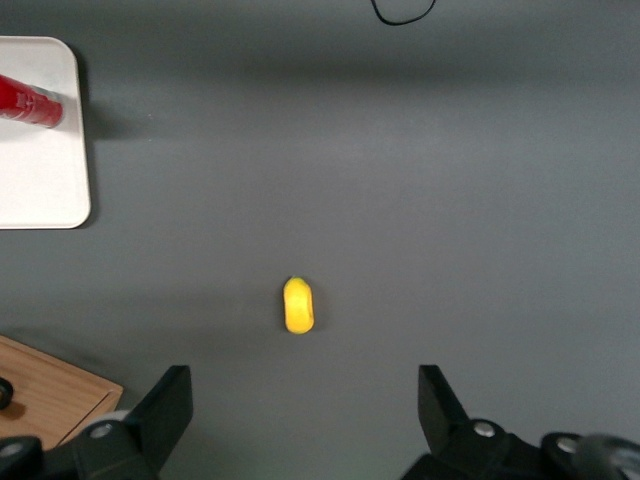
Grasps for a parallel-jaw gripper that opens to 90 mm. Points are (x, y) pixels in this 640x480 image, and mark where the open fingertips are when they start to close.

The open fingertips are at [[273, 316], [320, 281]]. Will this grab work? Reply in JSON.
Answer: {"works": true}

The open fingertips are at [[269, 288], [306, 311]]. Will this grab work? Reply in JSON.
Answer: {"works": false, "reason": "finger_hits_object"}

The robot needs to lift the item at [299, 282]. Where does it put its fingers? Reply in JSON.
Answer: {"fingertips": [[279, 304], [318, 302]]}

